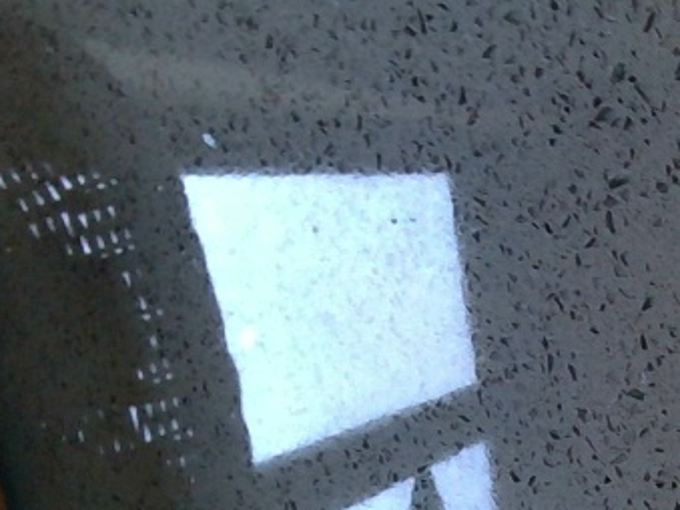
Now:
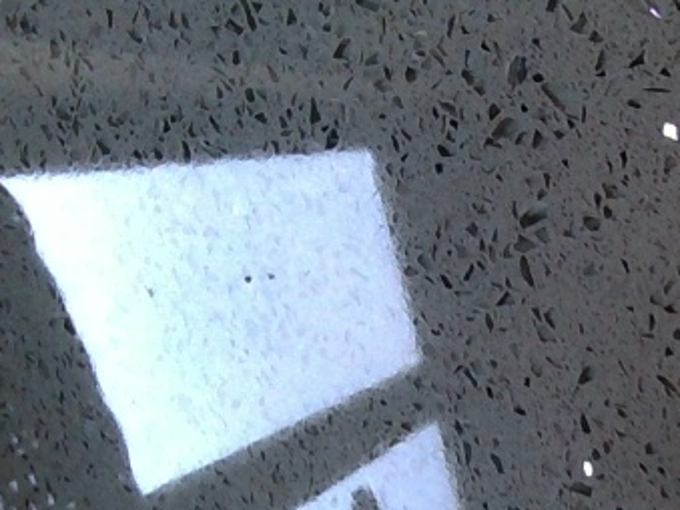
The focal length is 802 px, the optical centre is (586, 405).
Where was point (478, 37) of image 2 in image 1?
[591, 47]
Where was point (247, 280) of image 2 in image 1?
[393, 222]
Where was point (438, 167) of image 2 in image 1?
[551, 141]
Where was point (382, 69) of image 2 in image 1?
[517, 67]
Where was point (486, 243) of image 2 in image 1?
[581, 200]
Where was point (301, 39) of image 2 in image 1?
[460, 42]
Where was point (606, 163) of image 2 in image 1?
[677, 143]
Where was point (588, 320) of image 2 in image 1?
[654, 261]
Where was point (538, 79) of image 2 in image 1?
[632, 79]
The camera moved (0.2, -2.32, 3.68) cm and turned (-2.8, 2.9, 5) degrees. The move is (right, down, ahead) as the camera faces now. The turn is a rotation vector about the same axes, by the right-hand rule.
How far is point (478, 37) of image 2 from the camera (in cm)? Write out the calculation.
Same point in image 1: (591, 47)
Lens distortion: small
Without the rotation = (591, 47) rotated by (2.8, -2.9, -5) degrees = (516, 1)
Parallax in x = 516 − 478 = 38 px
Pixels from centre = 516 − 586 = -70 px
Depth = (focal length × move right − pixels from centre × move ahead) / parallax = (802 × 0.2 − (-70) × 3.68) / 38 = (160.4 − (-257.6)) / 38 = 418 / 38 = 11.0 cm
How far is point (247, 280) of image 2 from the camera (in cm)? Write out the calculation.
Same point in image 1: (393, 222)
Lens distortion: small
Without the rotation = (393, 222) rotated by (2.8, -2.9, -5) degrees = (329, 197)
Parallax in y = 197 − 280 = -83 px
Pixels from centre = 197 − 405 = -208 px
Depth = (focal length × move down − pixels from centre × move ahead) / parallax = (802 × (-2.32) − (-208) × 3.68) / (-83) = (-1860.64 − (-765.44)) / (-83) = -1095.2 / (-83) = 13.2 cm
